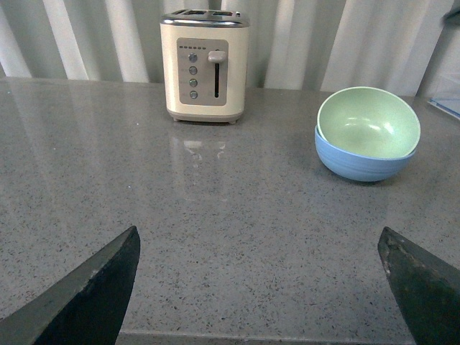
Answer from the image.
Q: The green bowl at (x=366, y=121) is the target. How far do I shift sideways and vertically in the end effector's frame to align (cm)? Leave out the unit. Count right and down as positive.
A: (20.1, 7.5)
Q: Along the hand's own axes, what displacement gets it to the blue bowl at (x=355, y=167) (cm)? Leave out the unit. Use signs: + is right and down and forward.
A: (15.1, 10.1, 24.2)
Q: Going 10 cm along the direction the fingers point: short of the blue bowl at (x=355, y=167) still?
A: yes
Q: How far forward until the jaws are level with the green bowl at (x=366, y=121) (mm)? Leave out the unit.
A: 340
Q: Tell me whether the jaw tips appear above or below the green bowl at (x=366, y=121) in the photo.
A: below
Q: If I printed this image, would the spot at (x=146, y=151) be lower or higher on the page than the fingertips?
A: higher
